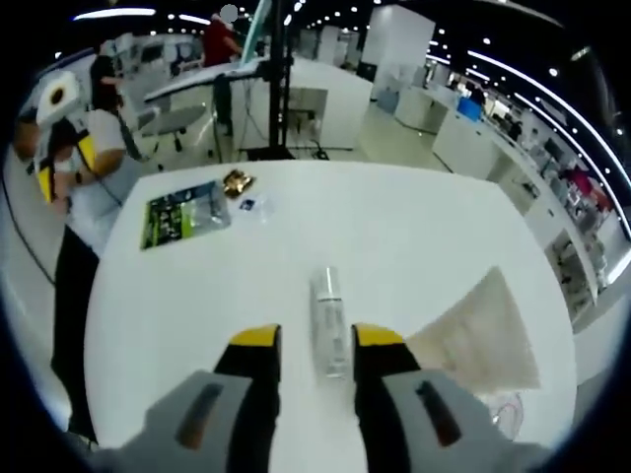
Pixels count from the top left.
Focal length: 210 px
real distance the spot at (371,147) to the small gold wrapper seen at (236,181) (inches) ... 84.3
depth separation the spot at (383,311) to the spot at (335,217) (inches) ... 3.5
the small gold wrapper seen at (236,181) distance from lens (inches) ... 13.5
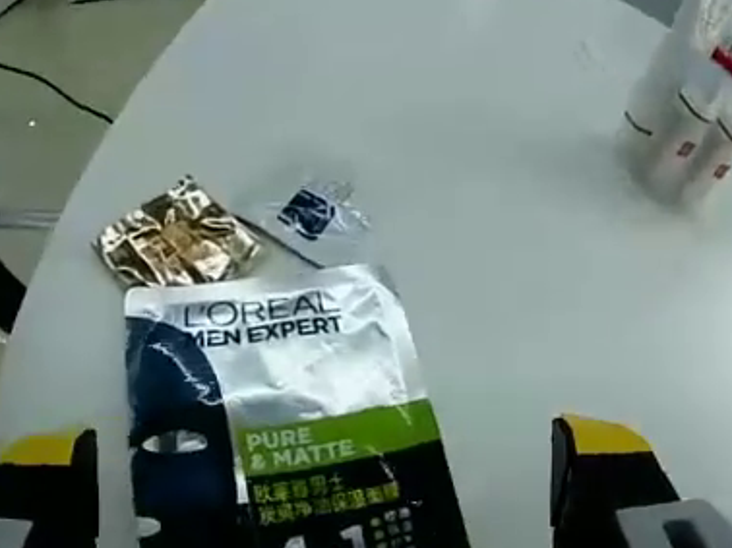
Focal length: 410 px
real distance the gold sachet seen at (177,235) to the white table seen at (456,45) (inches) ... 11.8
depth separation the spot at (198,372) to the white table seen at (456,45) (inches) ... 7.1
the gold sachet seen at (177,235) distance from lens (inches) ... 6.8
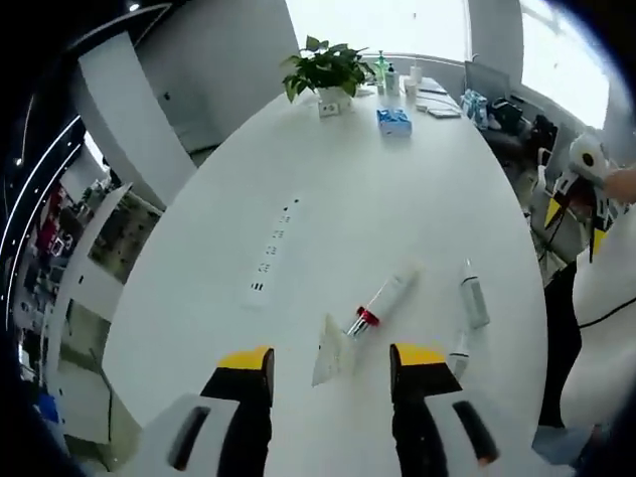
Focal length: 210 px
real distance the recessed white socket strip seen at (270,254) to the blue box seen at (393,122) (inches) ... 21.5
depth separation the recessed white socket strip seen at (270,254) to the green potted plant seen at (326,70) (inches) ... 7.7
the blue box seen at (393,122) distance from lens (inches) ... 22.7
